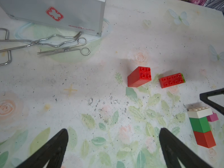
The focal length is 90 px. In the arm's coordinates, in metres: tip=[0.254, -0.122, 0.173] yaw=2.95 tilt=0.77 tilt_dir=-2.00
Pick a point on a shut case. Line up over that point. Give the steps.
Shut case: at (78, 18)
Spot straight below the gripper: (101, 118)
Error right in the image ≈ -0.074 m
Error up in the image ≈ 0.242 m
Image right, in the arm's axes = (cos(yaw), sin(yaw)) = (cos(2.95), sin(2.95)) = (-0.982, 0.190)
Image up, in the arm's axes = (-sin(yaw), cos(yaw)) = (-0.190, -0.982)
Move = error right * image right + error up * image up = -0.074 * (-0.982, 0.190) + 0.242 * (-0.190, -0.982) = (0.027, -0.252) m
Goal = tip + move = (0.254, -0.122) + (0.027, -0.252) = (0.281, -0.374) m
Distance to move = sqrt(0.027^2 + (-0.252)^2) = 0.253 m
Lined up before moving (within 0.02 m)? 0.253 >= 0.02, so no
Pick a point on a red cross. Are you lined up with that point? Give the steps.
Red cross: at (54, 14)
Spot straight below the gripper: (101, 118)
Error right in the image ≈ -0.132 m
Error up in the image ≈ 0.244 m
Image right, in the arm's axes = (cos(yaw), sin(yaw)) = (cos(2.95), sin(2.95)) = (-0.982, 0.190)
Image up, in the arm's axes = (-sin(yaw), cos(yaw)) = (-0.190, -0.982)
Move = error right * image right + error up * image up = -0.132 * (-0.982, 0.190) + 0.244 * (-0.190, -0.982) = (0.083, -0.265) m
Goal = tip + move = (0.254, -0.122) + (0.083, -0.265) = (0.337, -0.387) m
Distance to move = sqrt(0.083^2 + (-0.265)^2) = 0.278 m
Lined up (within 0.02 m)? 0.278 >= 0.02, so no
